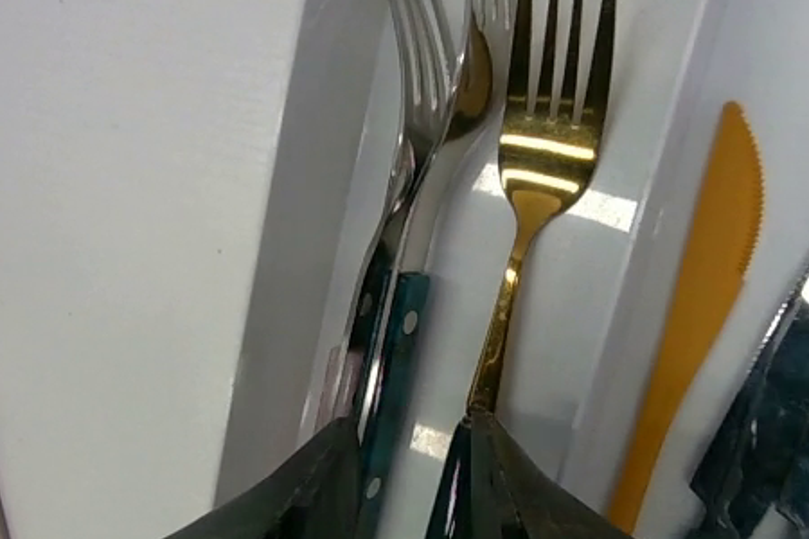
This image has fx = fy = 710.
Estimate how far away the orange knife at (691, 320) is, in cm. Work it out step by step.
Real size ≈ 1.2 cm
Edges: (667, 313), (719, 328)
Apparent size = sqrt((719 - 667)^2 + (328 - 313)^2) = 54 px
Depth = focal length * real size / apparent size = 710 * 1.2 / 54 = 15.8 cm
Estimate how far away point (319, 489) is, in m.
0.101
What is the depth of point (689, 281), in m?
0.158
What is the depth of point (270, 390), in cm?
18.8
